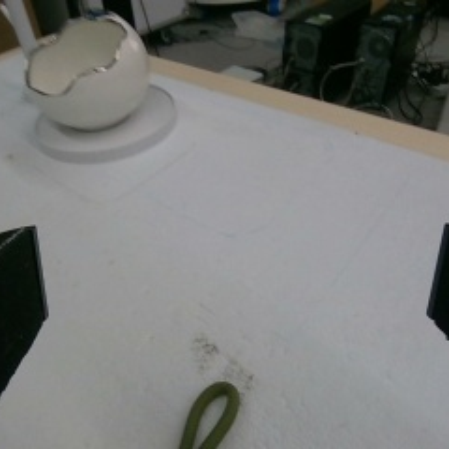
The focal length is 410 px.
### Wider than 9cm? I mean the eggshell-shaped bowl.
yes

